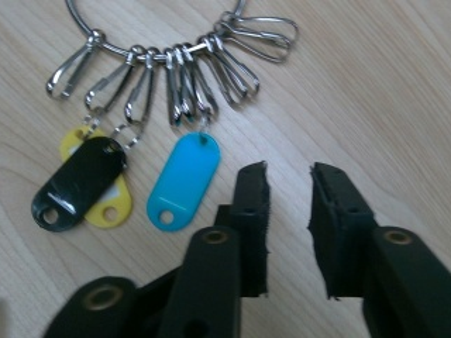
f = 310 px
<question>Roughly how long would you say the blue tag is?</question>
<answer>Approx. 4.8 cm</answer>
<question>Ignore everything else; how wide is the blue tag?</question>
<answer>Approx. 2.2 cm</answer>
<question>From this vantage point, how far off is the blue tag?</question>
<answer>Approx. 14.0 cm</answer>
